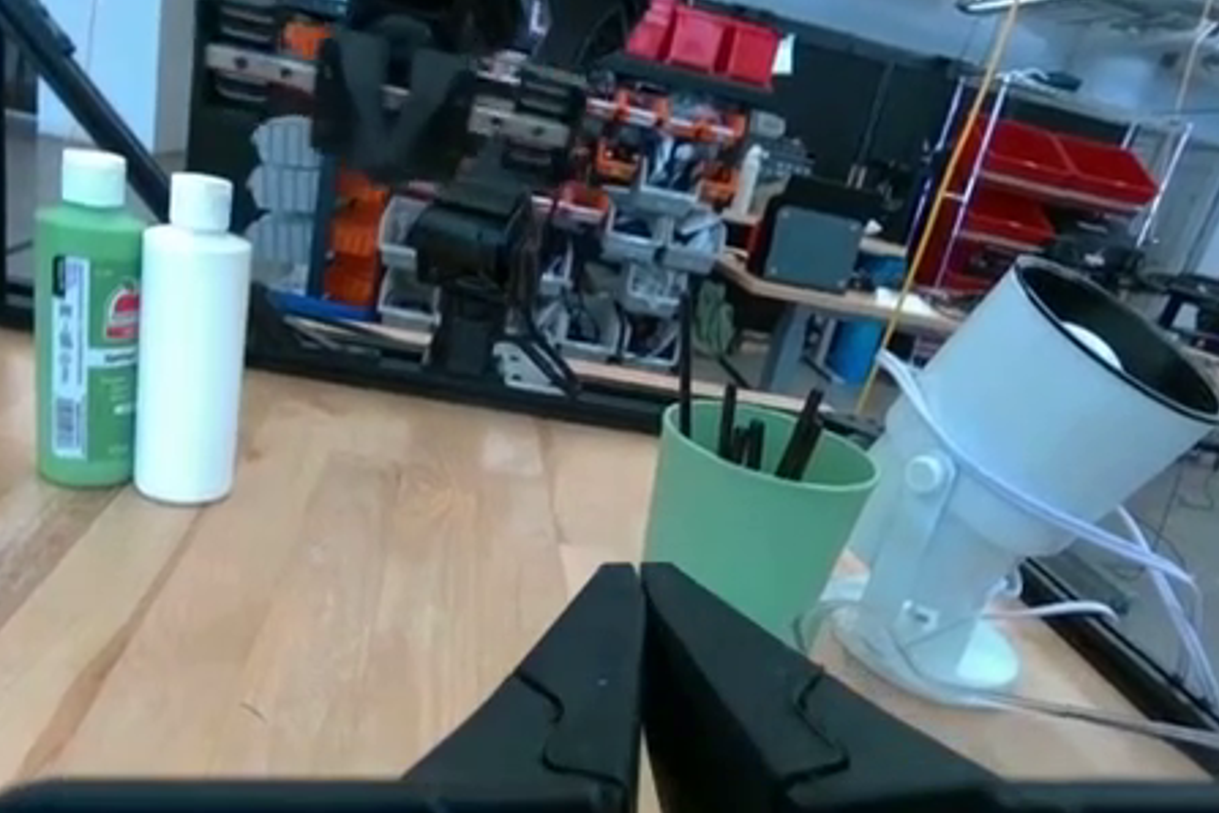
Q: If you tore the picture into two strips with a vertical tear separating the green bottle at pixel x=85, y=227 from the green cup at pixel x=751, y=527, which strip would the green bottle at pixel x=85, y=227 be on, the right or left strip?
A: left
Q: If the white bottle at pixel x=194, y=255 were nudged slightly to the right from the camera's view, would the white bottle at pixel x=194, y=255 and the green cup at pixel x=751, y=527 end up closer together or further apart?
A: closer together
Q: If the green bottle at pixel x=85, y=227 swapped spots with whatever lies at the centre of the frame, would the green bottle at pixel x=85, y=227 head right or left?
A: right
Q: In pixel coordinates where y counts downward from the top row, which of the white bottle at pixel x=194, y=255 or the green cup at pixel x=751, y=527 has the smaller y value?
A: the white bottle
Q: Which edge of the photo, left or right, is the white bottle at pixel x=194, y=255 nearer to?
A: left
